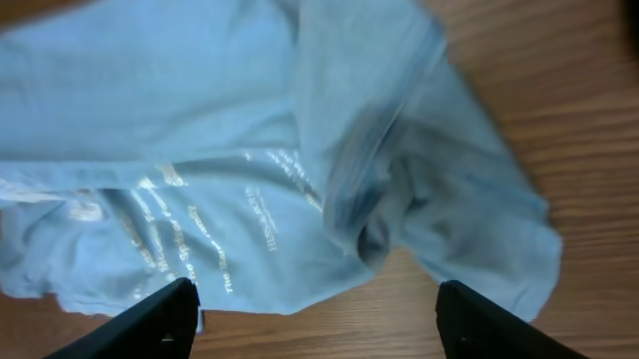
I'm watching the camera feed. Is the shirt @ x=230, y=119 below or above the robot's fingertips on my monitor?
above
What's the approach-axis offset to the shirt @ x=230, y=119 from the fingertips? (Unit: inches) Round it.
approximately 7 inches
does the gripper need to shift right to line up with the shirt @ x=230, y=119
no
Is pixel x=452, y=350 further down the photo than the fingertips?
yes
